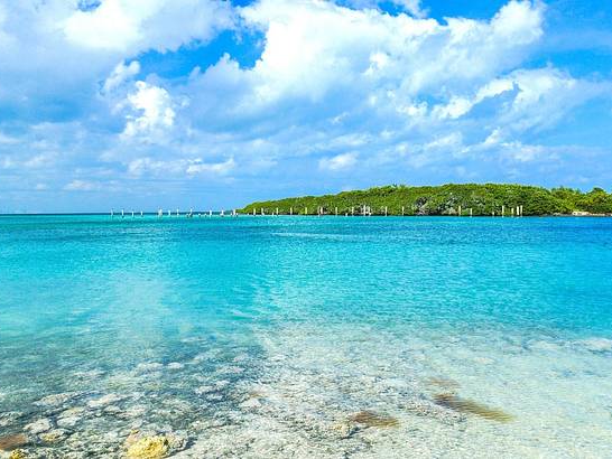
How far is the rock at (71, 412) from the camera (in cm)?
731.6
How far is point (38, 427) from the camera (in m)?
6.79
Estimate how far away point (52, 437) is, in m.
6.51
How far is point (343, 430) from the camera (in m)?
6.79
